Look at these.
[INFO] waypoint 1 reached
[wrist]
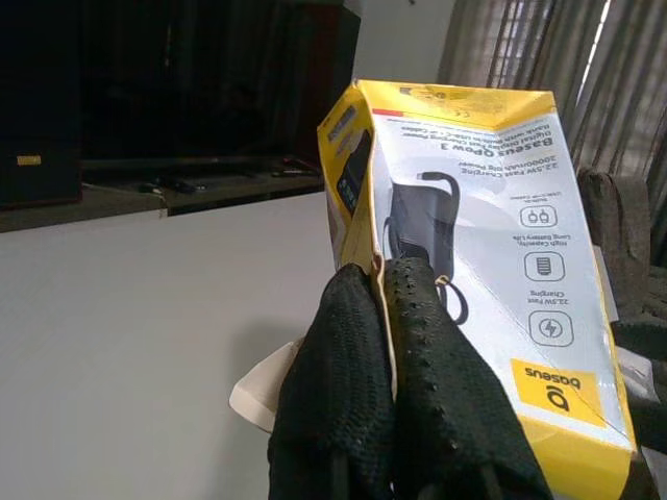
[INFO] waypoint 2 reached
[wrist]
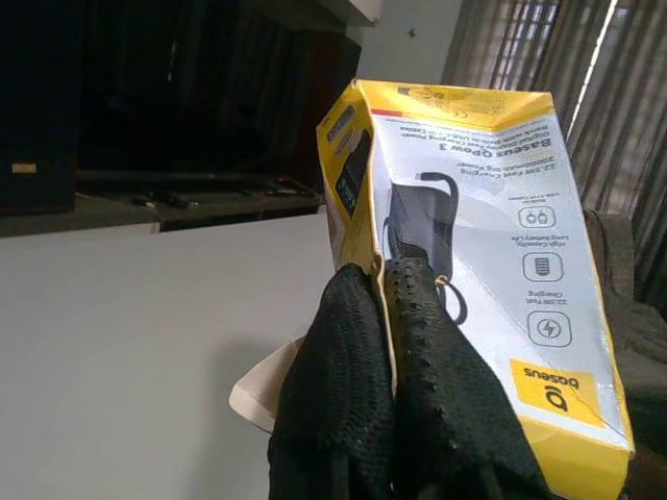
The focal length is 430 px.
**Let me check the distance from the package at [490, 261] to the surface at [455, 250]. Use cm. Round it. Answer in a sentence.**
A straight line from the package at [490, 261] to the surface at [455, 250] would be 1 cm long.

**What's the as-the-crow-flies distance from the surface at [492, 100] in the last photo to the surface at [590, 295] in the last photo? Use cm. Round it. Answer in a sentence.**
In the real scene, the surface at [492, 100] in the last photo and the surface at [590, 295] in the last photo are separated by 9 cm, point to point.

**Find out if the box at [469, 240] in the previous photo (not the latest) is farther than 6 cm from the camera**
yes

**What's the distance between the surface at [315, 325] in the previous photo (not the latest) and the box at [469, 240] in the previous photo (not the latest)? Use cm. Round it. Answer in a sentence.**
The segment joining the surface at [315, 325] in the previous photo (not the latest) and the box at [469, 240] in the previous photo (not the latest) has a length of 8 cm.

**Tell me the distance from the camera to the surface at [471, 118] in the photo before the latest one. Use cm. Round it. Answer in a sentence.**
Along the camera's viewing axis, the surface at [471, 118] in the photo before the latest one is 17 cm out.

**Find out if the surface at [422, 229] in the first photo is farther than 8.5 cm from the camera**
yes

